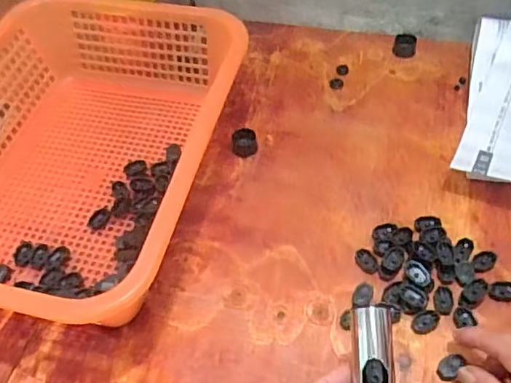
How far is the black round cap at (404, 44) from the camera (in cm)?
61.4
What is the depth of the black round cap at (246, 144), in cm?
53.7
